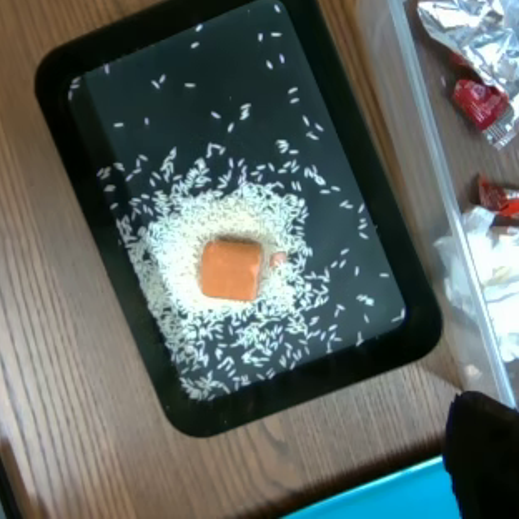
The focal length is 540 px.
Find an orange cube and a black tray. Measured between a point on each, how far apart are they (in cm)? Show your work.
Orange cube: at (230, 268), depth ~ 35.6 cm
Black tray: at (155, 103), depth ~ 38.0 cm
Difference across the image ~ 12.4 cm
Depth difference = 38.0 - 35.6 = 2.4 cm
Total distance = sqrt(difference across the image**2 + depth difference**2) = sqrt(12.4**2 + 2.4**2) = 12.6 cm
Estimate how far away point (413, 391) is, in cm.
37.7
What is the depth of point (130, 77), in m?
0.381
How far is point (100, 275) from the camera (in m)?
0.391
